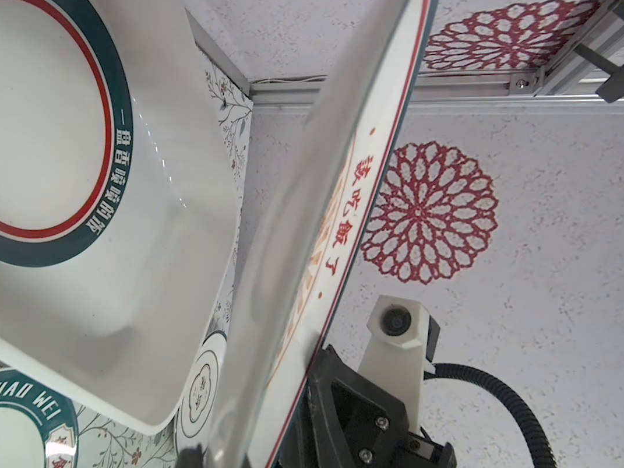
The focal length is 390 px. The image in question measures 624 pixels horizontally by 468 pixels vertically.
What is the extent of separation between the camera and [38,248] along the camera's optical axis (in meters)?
0.225

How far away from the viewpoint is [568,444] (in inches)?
25.33

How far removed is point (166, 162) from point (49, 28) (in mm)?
159

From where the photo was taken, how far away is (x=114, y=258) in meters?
0.306

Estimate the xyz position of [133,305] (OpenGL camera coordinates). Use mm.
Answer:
(-168, -63, -338)

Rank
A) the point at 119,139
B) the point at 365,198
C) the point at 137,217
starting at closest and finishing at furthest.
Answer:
the point at 365,198 < the point at 119,139 < the point at 137,217

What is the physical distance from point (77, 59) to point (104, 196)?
0.094 metres

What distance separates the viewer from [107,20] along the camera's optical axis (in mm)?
256

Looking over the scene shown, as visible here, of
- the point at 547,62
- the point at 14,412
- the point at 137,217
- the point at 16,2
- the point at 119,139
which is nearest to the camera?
the point at 16,2

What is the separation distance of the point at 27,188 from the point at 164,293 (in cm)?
19.5

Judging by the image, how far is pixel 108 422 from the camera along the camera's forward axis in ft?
1.102

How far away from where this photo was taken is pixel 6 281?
204 mm

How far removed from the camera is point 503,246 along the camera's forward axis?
0.662 meters

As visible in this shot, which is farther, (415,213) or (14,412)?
(415,213)

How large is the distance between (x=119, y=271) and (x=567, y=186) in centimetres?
61.5

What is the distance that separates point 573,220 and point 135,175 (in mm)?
600

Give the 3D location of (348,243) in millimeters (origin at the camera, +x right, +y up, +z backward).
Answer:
(13, -4, -170)

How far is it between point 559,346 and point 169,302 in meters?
0.557

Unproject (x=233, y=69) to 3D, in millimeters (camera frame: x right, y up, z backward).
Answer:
(-120, 228, -574)

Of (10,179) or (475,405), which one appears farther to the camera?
(475,405)

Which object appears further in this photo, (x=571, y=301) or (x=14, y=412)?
(x=571, y=301)

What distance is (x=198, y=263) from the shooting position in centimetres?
41.2

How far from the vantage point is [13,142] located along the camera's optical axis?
20.0cm
